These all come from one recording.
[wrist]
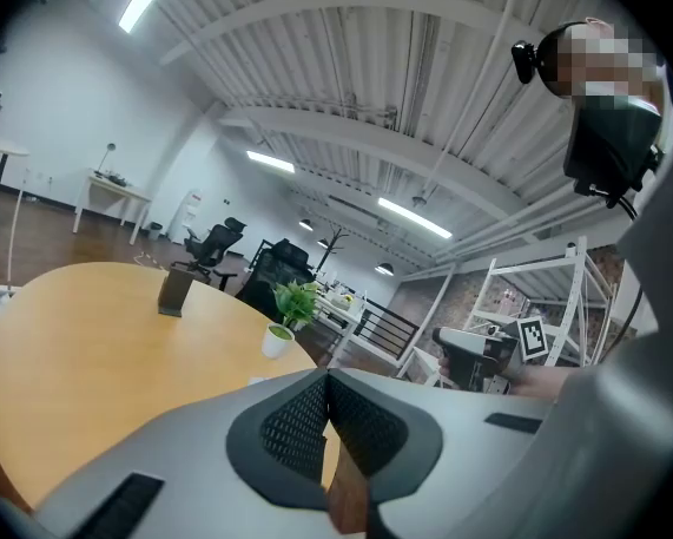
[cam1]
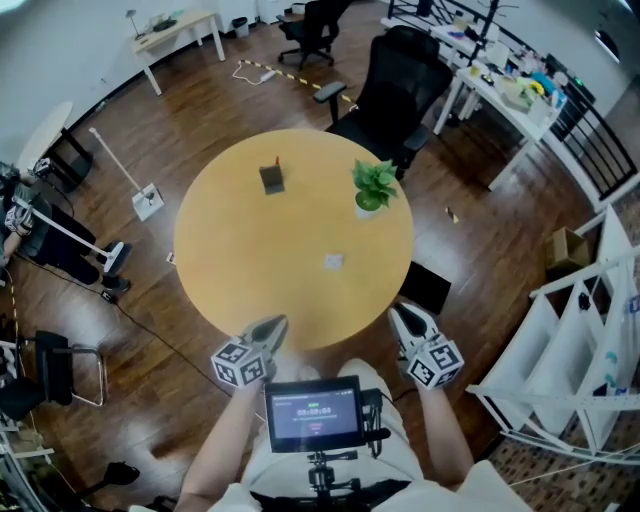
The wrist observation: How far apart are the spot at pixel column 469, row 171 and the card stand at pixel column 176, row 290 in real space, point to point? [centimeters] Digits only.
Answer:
277
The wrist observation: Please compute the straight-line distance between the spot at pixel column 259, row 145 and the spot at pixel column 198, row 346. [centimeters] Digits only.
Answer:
498
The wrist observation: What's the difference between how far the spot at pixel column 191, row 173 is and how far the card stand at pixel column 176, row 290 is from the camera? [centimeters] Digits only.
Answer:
227
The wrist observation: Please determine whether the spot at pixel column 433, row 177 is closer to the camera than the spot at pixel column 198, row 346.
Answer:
no
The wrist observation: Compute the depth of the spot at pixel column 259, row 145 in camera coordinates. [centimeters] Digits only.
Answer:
376
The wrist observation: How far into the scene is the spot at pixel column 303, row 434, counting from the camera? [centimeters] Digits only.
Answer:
7
